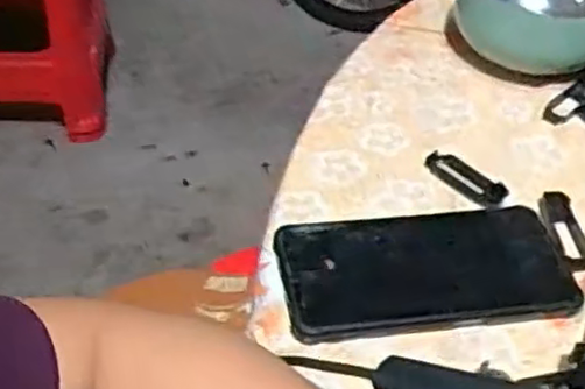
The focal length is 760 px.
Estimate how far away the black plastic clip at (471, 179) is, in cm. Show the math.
Opposite edges: (426, 157), (503, 202)
Real size ≈ 5.9 cm
Apparent size = sqrt((503 - 426)^2 + (202 - 157)^2) = 89 px
Distance = focal length * real size / apparent size = 760 * 5.9 / 89 = 50.4 cm
